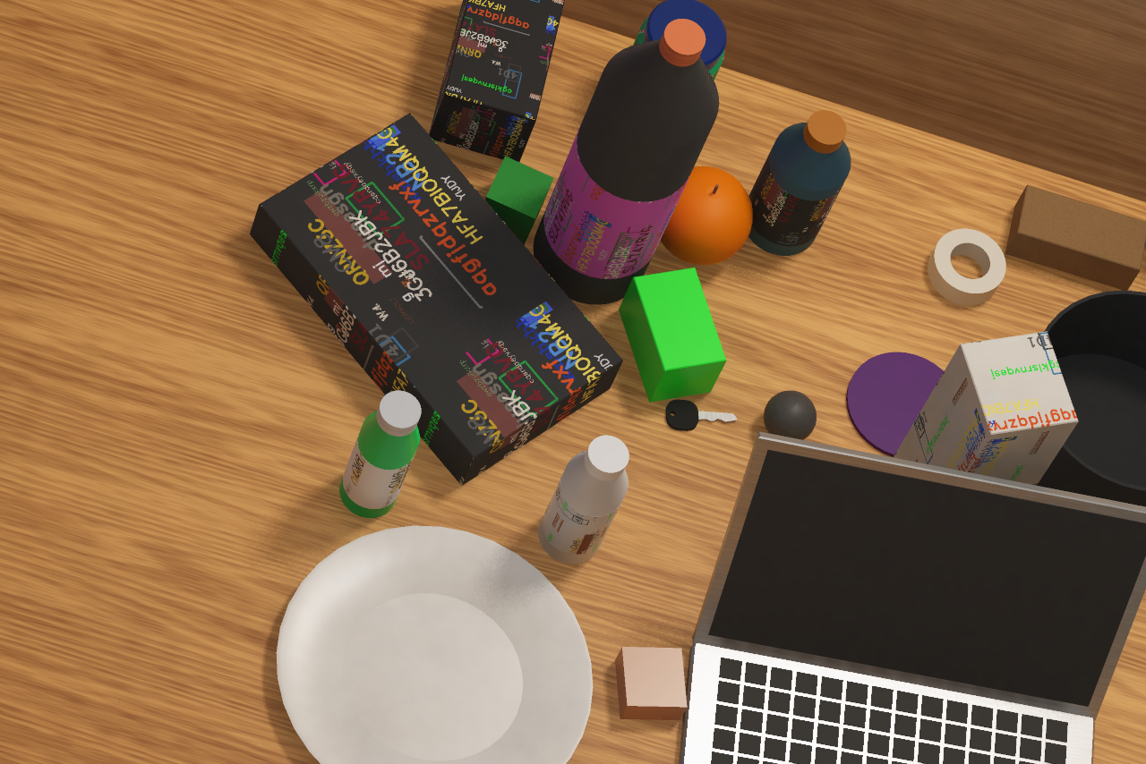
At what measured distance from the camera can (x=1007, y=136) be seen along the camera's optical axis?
4142 millimetres

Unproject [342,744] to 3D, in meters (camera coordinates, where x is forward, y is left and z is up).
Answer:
(3.397, 0.163, -0.256)

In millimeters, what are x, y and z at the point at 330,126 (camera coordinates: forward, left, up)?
(3652, 184, 194)

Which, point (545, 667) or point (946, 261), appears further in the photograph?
point (946, 261)

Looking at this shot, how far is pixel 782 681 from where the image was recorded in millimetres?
3495

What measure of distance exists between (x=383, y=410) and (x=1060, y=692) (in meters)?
0.548

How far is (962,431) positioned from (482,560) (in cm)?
36.0

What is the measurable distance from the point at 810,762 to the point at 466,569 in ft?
0.935

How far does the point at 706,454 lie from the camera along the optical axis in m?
3.586

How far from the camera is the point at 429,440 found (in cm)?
353.2

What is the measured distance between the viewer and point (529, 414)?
351.6 centimetres

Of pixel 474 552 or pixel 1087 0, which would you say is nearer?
pixel 474 552

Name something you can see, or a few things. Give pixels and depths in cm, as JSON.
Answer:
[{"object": "box", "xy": [435, 296], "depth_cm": 354.7}]

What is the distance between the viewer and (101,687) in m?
3.391

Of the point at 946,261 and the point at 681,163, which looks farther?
the point at 946,261

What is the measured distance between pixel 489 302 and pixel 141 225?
0.266 meters

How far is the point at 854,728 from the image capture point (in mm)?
3490

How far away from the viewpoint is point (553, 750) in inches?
134.98
